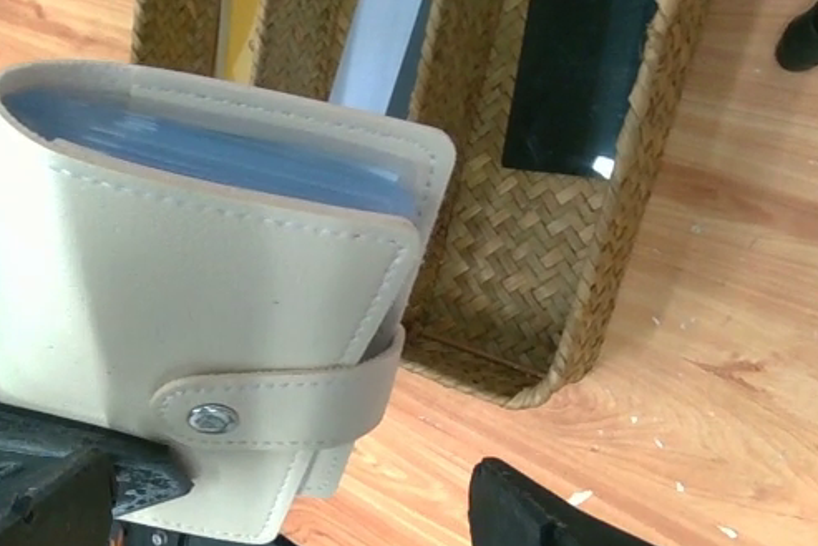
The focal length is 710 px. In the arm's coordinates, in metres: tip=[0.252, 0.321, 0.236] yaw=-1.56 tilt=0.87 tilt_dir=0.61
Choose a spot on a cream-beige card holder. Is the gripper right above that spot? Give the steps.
Cream-beige card holder: at (203, 258)
Where the gripper would land: (296, 459)
Error right in the picture ≈ -0.001 m
Error up in the picture ≈ 0.043 m
Picture right, in the arm's axes = (cos(yaw), sin(yaw)) = (cos(-1.56), sin(-1.56)) = (0.011, -1.000)
Picture up, in the arm's axes = (-sin(yaw), cos(yaw)) = (1.000, 0.011)
Move = error right × picture right + error up × picture up = -0.001 × (0.011, -1.000) + 0.043 × (1.000, 0.011) = (0.043, 0.001) m
Goal = tip + move = (0.252, 0.321) + (0.043, 0.001) = (0.295, 0.322) m
Distance to move = √(0.043² + 0.001²) = 0.043 m
Lined up (within 0.02 m)? 0.043 ≥ 0.02, so no
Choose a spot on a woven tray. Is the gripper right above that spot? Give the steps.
Woven tray: at (536, 231)
Where the gripper would land: (296, 459)
Error right in the picture ≈ -0.019 m (measured in the arm's xy plane; from this camera angle, the point appears right of the landing spot)
Error up in the picture ≈ 0.048 m
Picture right, in the arm's axes = (cos(yaw), sin(yaw)) = (cos(-1.56), sin(-1.56)) = (0.011, -1.000)
Picture up, in the arm's axes = (-sin(yaw), cos(yaw)) = (1.000, 0.011)
Move = error right × picture right + error up × picture up = -0.019 × (0.011, -1.000) + 0.048 × (1.000, 0.011) = (0.048, 0.020) m
Goal = tip + move = (0.252, 0.321) + (0.048, 0.020) = (0.300, 0.341) m
Distance to move = √(0.048² + 0.020²) = 0.052 m
Lined up (within 0.02 m)? 0.052 ≥ 0.02, so no
